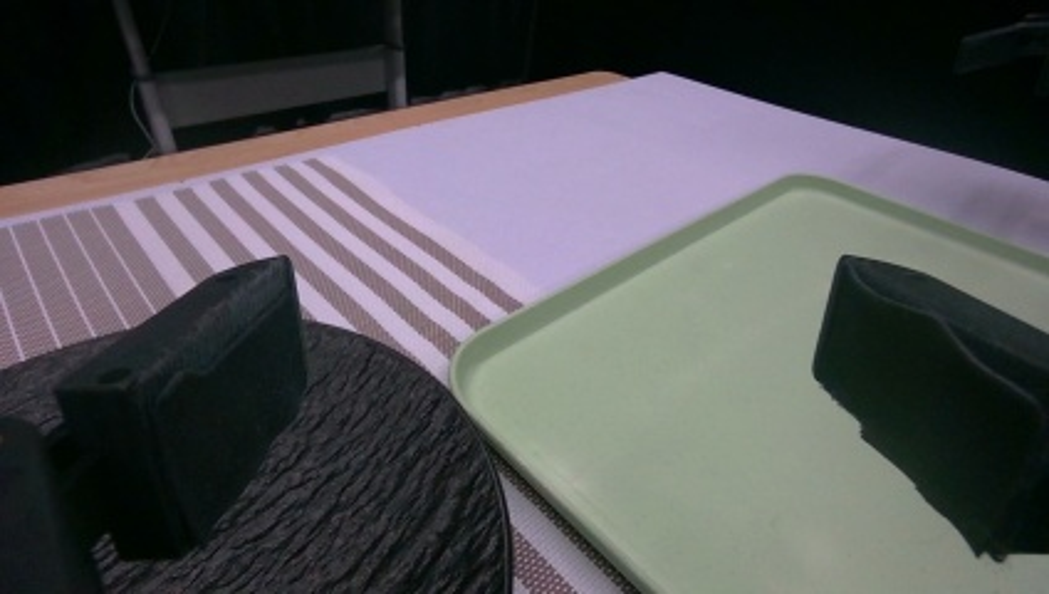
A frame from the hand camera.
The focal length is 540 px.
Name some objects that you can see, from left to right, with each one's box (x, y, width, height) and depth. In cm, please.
- black textured round plate: [0, 322, 512, 270], 18.2 cm
- striped placemat: [0, 156, 631, 436], 30.9 cm
- metal chair: [111, 0, 297, 153], 150.8 cm
- green tray: [450, 176, 599, 418], 23.6 cm

